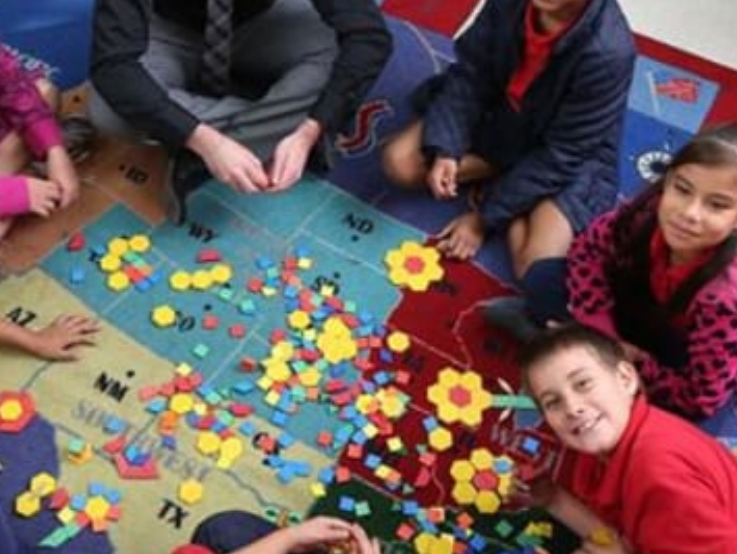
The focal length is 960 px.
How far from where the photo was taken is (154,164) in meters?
2.24

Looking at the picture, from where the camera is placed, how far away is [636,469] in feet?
4.70

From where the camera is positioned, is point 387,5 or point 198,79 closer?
point 198,79

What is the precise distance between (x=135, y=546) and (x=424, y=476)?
1.81ft

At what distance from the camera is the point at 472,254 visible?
2158 mm

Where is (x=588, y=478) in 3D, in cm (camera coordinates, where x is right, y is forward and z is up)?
(34, 158, -32)

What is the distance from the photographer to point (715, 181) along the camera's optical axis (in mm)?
1597

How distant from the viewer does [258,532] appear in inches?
62.7

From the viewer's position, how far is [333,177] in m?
2.27

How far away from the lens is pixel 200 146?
1982 millimetres

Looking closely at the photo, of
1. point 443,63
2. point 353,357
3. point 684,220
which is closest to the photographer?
point 684,220

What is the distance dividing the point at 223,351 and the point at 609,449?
2.66 ft

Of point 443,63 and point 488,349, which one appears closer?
point 488,349

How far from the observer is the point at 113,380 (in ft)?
6.16

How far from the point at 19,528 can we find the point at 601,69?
1.41 meters

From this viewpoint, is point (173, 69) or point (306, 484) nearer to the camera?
point (306, 484)

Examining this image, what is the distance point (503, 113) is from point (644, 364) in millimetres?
629

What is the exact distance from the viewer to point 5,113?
2.06 metres

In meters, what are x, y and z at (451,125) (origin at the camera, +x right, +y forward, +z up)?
(0.17, 2.14, 0.33)

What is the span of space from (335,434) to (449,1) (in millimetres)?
1385

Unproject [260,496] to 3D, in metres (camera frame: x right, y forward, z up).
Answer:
(-0.20, 1.77, -0.41)

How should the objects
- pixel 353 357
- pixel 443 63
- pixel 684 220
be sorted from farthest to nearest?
pixel 443 63 → pixel 353 357 → pixel 684 220

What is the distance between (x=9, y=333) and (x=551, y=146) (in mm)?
1177
